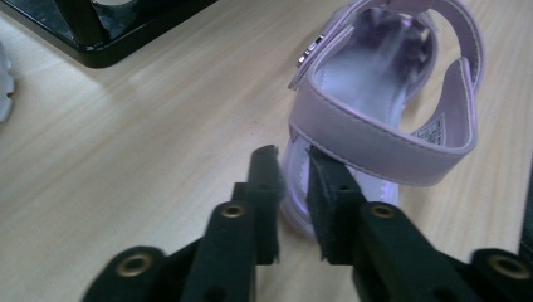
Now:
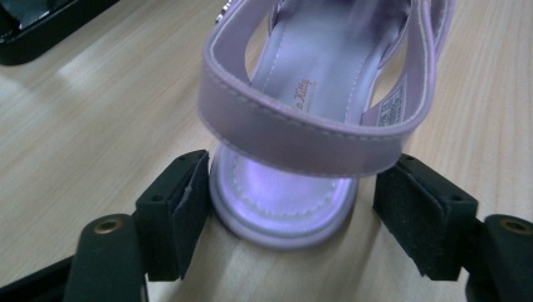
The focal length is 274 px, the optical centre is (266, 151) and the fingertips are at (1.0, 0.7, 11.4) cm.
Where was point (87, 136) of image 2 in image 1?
[155, 134]
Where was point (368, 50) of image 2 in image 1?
[394, 89]
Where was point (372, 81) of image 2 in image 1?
[399, 114]
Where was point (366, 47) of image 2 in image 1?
[392, 85]
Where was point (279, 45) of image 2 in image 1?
[322, 80]
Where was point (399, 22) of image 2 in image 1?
[416, 66]
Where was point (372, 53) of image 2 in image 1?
[398, 91]
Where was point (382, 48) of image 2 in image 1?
[406, 88]
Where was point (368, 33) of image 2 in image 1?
[393, 74]
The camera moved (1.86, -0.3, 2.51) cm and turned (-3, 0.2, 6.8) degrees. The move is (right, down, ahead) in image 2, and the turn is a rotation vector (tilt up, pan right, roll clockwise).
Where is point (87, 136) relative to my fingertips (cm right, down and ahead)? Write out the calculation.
Same point in image 1: (155, 134)
Lens distortion: small
With the camera's turn undone = (155, 134) rotated by (3, -0.2, -6.8) degrees = (151, 133)
Disparity in x = 151 - 87 = 64 px
Pixels from centre = 151 - 266 = -115 px
Depth = (focal length * move right - pixels from centre * move ahead) / disparity = (274 * 1.86 - (-115) * 2.51) / 64 = (509.64 - (-288.65)) / 64 = 798.29 / 64 = 12.5 cm
Right of the camera = (x - centre x) * depth / focal length = (87 - 266) * 12.5 / 274 = -8.2 cm
Down from the camera = (y - centre y) * depth / focal length = (136 - 151) * 12.5 / 274 = -0.7 cm
Offset = (right, down, depth) - fingertips = (-8.2, -0.7, 12.5) - (1.0, 0.7, 11.4) = (-9.2, -1.4, 1.1) cm
Between the fingers? no
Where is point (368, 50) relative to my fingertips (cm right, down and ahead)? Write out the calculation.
Same point in image 1: (394, 89)
Lens distortion: small, but the point shifts too little to triangulate reliably
Estimated depth ≈ 13.5 cm
Right of the camera = (x - centre x) * depth / focal length = (368 - 266) * 13.5 / 274 = 5.0 cm
Down from the camera = (y - centre y) * depth / focal length = (50 - 151) * 13.5 / 274 = -5.0 cm
Offset = (right, down, depth) - fingertips = (5.0, -5.0, 13.5) - (1.0, 0.7, 11.4) = (4.0, -5.7, 2.1) cm
Between the fingers? no
